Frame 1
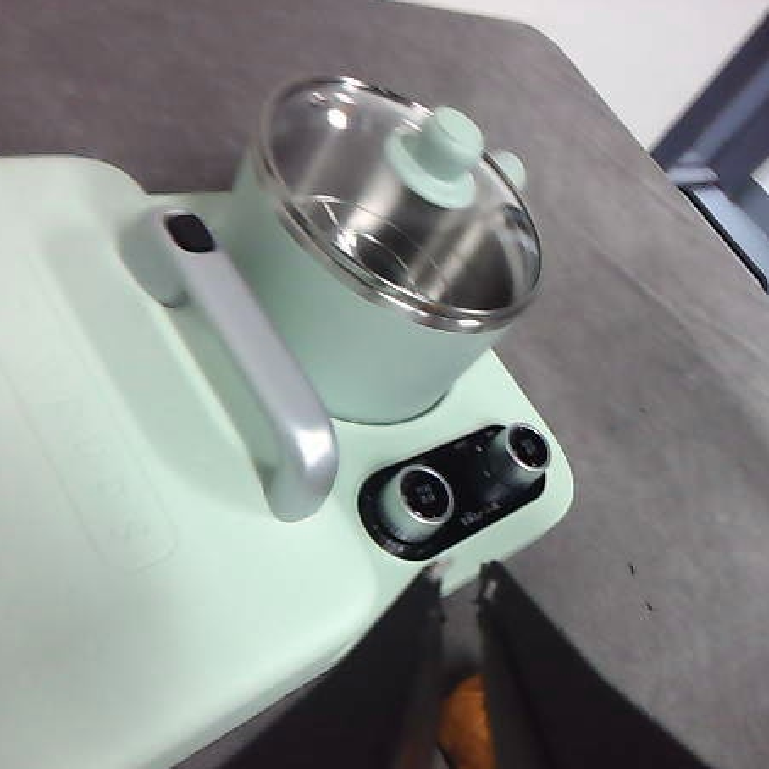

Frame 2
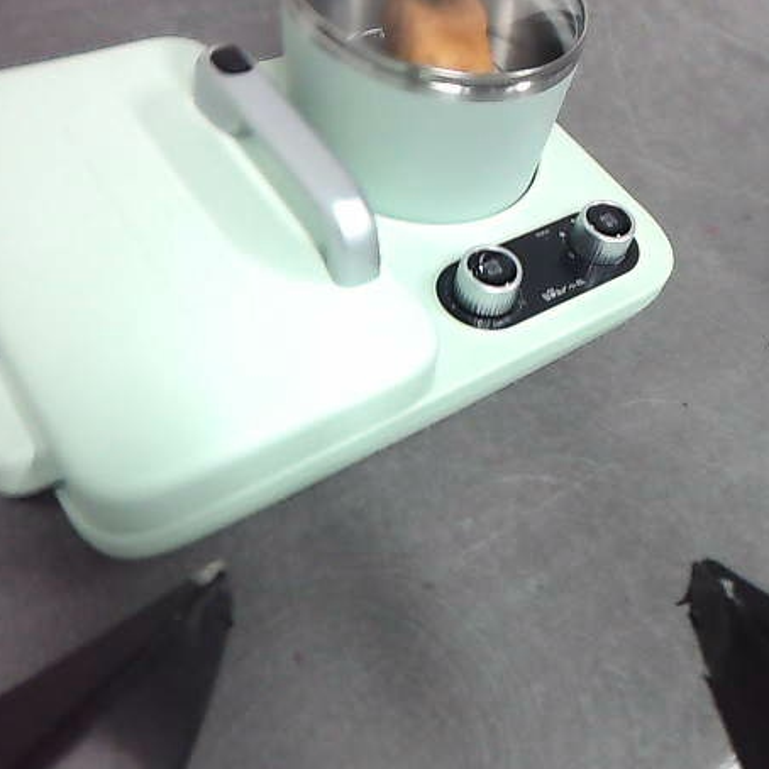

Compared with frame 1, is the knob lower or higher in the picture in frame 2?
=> Higher
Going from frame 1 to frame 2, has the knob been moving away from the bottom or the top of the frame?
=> The bottom
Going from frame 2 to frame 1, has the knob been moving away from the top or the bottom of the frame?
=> The top
